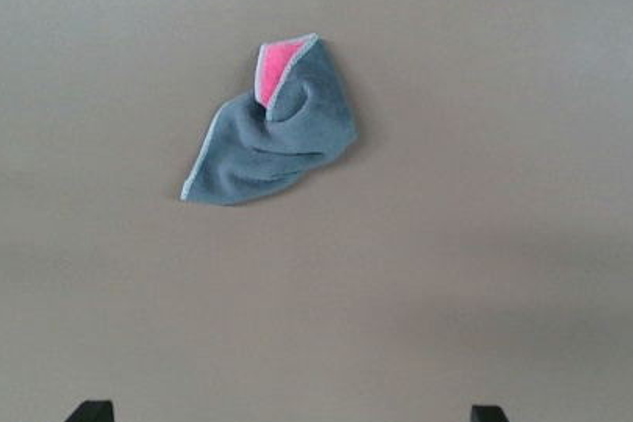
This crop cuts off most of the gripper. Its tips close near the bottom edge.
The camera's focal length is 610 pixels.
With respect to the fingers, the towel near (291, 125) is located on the left.
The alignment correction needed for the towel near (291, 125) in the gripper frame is 0.03 meters to the left and 0.08 meters up.
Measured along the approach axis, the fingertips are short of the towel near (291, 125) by 0.41 meters.
